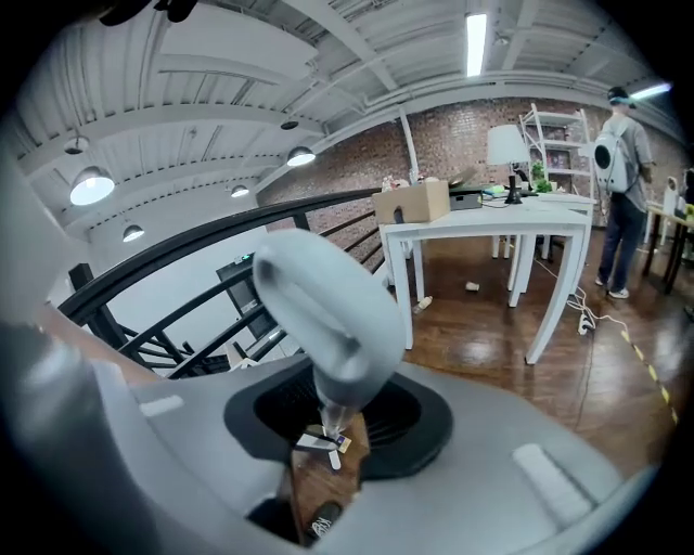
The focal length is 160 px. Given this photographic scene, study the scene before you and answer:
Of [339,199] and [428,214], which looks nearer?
[428,214]

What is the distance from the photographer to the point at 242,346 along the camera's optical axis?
15.726 ft

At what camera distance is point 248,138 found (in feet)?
8.998

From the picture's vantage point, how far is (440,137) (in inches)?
88.60

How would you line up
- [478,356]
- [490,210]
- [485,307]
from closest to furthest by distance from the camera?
[490,210]
[478,356]
[485,307]

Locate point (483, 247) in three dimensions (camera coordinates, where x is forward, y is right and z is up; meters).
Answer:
(1.843, 1.943, 0.351)

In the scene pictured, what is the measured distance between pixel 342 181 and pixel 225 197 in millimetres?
4176

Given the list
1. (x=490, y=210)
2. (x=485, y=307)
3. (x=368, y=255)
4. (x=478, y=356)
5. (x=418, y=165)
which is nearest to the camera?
(x=490, y=210)

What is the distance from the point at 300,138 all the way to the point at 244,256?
435.5 cm

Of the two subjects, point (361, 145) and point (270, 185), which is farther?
point (270, 185)

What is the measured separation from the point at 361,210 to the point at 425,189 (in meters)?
3.606

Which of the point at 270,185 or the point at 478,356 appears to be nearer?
the point at 478,356

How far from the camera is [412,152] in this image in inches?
101.01

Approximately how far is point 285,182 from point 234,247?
285.0cm

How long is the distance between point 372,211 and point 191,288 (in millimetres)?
5550

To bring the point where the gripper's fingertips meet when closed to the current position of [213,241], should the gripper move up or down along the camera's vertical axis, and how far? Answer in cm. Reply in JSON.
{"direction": "up", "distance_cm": 17.2}

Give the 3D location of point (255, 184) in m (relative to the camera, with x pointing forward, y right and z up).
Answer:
(5.518, -3.401, 3.456)

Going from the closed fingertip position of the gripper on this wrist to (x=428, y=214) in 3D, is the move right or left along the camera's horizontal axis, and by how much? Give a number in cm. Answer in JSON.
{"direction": "right", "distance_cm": 30.6}

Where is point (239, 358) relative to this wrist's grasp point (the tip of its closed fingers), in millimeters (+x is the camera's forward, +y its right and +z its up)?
(3430, -2654, -2147)

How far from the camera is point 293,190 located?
4.682 meters

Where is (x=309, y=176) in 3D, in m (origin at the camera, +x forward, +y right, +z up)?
(4.157, -0.919, 2.719)

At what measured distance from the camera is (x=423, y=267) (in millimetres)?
1873

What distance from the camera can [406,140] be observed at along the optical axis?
2609mm

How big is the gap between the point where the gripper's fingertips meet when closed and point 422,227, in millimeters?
582

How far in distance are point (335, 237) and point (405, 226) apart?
13.627 feet

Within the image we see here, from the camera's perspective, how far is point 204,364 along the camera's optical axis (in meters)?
3.394

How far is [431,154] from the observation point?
2.509 meters
